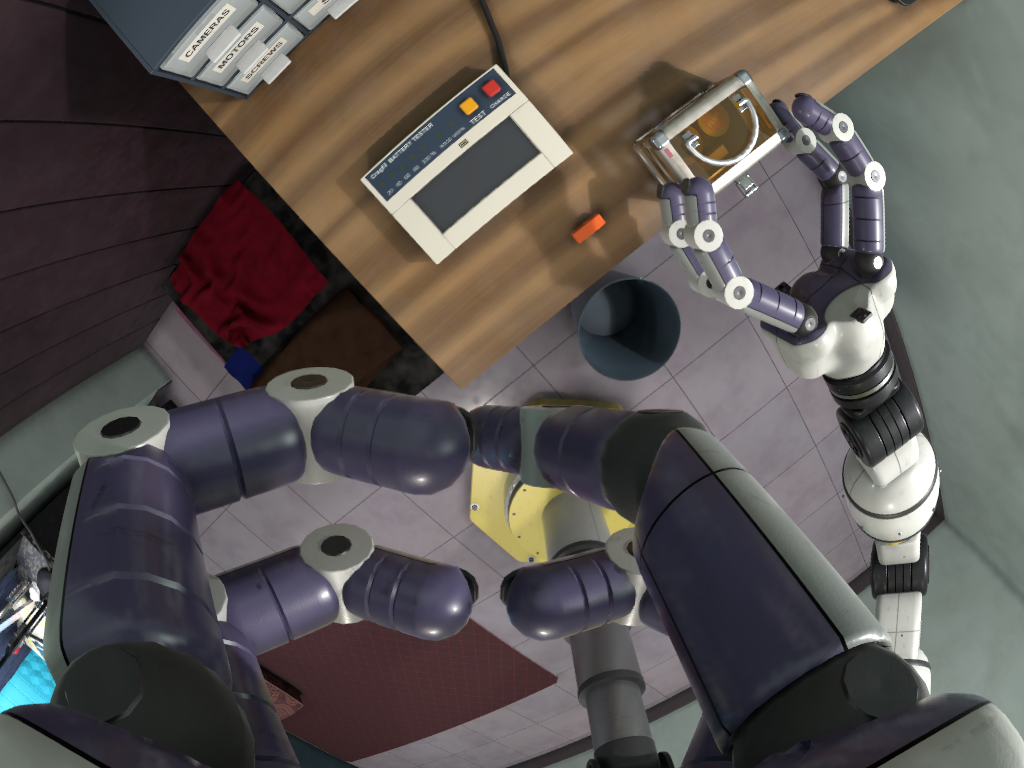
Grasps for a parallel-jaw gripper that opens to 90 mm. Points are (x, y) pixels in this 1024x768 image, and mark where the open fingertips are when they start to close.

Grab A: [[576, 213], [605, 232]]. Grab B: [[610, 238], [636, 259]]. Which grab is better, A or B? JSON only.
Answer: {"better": "A", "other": "misses"}

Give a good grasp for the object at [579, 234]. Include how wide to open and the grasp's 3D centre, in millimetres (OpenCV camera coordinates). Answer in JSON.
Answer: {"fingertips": [[576, 213], [597, 240]], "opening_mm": 35, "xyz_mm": [74, -154, 474]}

